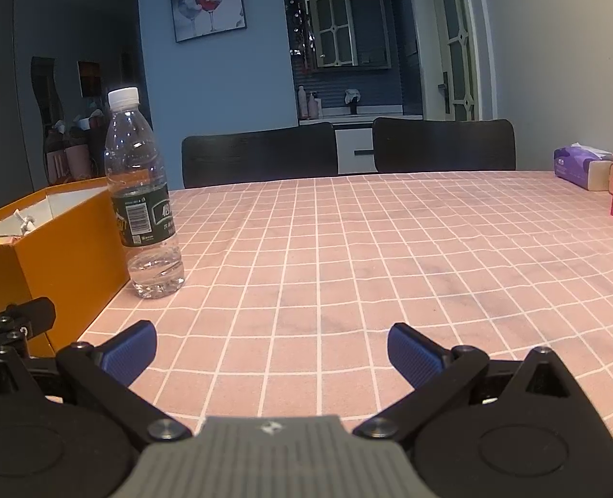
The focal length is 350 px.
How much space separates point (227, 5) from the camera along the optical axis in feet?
5.54

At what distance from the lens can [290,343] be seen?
0.945 feet

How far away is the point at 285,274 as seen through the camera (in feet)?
1.32

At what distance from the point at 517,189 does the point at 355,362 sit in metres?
0.60

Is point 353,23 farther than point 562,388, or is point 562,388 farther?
point 353,23

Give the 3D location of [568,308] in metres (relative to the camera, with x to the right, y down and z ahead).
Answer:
(0.257, 0.058, 0.282)

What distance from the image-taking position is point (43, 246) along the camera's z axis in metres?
0.24

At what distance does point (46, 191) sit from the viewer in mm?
462

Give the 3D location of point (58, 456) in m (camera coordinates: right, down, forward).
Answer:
(-0.038, 0.034, 0.040)

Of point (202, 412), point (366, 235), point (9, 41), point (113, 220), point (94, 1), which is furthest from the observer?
point (94, 1)

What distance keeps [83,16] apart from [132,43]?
3.293ft

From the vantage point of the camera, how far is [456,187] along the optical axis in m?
0.70

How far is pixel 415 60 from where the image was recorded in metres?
1.97

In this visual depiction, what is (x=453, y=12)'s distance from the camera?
1.50 metres

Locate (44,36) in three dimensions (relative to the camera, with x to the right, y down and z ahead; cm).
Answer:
(-211.0, -175.7, 199.9)

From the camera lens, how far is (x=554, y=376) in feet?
0.24

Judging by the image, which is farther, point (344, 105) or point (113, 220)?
point (344, 105)

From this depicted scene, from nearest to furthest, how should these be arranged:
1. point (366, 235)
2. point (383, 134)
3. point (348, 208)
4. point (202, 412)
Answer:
point (202, 412), point (366, 235), point (348, 208), point (383, 134)

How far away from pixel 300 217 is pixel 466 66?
4.953 ft

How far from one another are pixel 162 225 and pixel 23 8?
9.922 feet

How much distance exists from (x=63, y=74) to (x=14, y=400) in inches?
136.14

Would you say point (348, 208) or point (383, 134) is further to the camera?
point (383, 134)

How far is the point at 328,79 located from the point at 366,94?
293 mm
